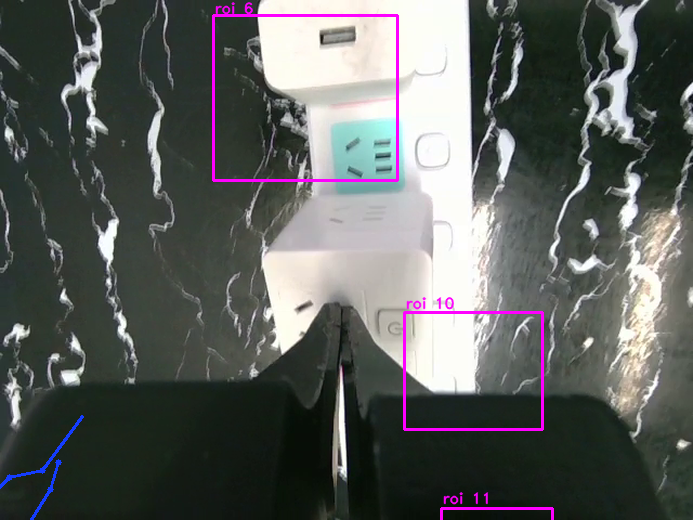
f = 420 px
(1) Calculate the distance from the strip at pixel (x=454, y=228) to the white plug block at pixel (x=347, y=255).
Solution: 88 mm
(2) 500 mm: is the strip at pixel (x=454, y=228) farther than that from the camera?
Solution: nope
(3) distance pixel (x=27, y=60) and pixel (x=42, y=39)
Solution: 16 mm
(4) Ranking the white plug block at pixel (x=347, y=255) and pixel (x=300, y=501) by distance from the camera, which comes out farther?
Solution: the white plug block at pixel (x=347, y=255)
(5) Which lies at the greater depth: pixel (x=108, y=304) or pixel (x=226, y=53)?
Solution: pixel (x=108, y=304)
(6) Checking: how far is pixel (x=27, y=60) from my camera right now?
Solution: 241 mm
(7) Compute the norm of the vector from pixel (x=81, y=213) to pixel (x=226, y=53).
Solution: 134 mm
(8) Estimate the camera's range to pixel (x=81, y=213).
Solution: 260 mm
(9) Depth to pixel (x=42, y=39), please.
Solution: 237 mm
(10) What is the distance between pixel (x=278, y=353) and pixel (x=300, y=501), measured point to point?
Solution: 222 mm
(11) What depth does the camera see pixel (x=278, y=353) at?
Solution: 270 mm
